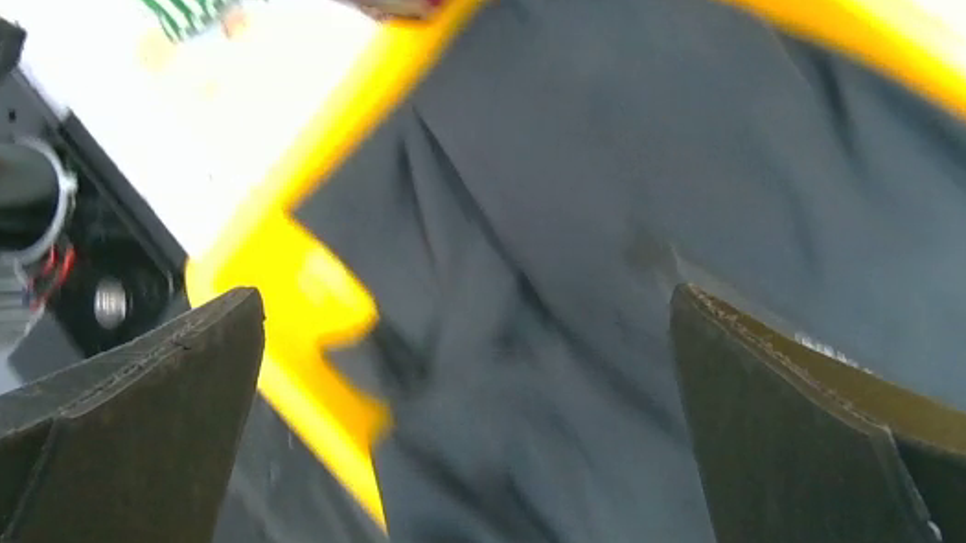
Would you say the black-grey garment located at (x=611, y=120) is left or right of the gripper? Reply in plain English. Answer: My answer: right.
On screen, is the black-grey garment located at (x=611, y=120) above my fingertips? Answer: Yes.
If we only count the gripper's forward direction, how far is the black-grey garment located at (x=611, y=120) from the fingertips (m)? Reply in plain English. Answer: 0.114m or so.
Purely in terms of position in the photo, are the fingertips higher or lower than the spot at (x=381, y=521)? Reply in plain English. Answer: The fingertips are higher in the photo.
